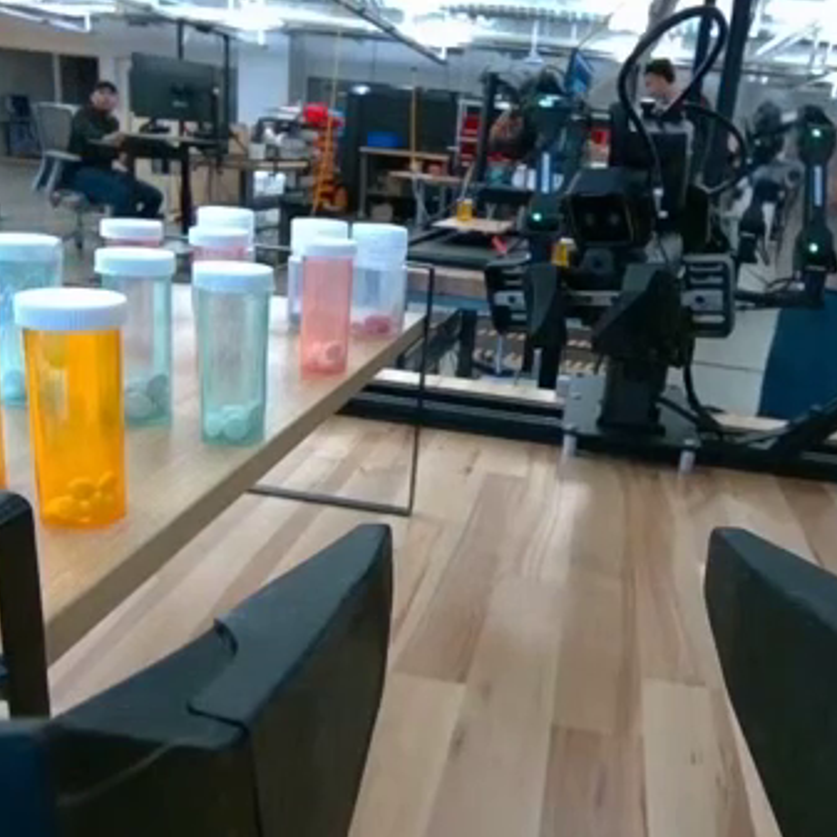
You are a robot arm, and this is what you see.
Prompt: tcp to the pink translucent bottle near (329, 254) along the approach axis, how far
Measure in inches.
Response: 11.3in

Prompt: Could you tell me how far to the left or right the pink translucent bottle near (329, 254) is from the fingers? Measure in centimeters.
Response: left 8.8cm

